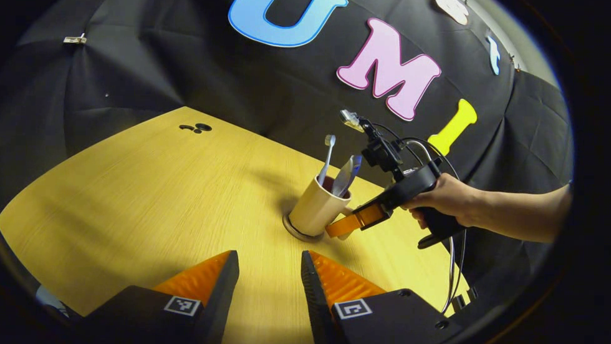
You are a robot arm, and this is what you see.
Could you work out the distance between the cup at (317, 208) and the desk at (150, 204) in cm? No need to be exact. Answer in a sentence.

Measured in 3D, the distance from the cup at (317, 208) to the desk at (150, 204) is 26 cm.

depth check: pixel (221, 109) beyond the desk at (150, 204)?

Yes.

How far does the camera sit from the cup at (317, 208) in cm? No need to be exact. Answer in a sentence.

The camera sees the cup at (317, 208) at a depth of 33 cm.

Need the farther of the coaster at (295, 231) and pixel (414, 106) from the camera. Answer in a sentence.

Of the coaster at (295, 231) and pixel (414, 106), the one farther from the camera is pixel (414, 106).

